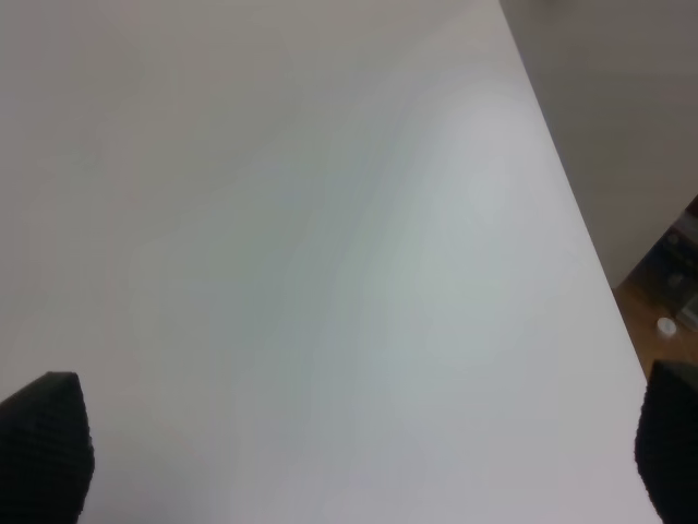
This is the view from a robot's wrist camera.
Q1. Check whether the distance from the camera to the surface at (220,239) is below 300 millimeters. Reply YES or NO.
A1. NO.

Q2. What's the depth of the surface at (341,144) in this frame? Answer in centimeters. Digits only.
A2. 42.1

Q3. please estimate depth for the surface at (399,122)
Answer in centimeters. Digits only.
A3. 43.8

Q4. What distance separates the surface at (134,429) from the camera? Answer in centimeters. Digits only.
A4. 29.5

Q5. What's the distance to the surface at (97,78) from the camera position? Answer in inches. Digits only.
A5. 17.1

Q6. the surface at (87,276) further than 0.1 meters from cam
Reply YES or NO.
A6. YES.

